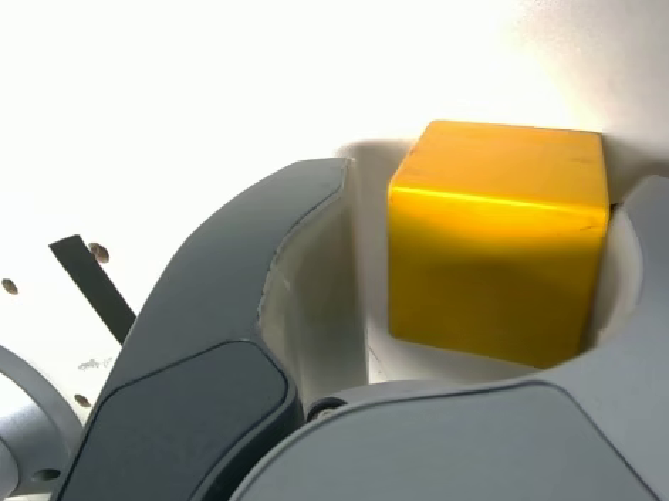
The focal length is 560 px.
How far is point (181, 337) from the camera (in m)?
0.08
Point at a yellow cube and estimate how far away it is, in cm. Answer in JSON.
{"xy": [497, 236], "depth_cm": 10.1}
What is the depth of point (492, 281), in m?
0.11
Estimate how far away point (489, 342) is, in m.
0.11
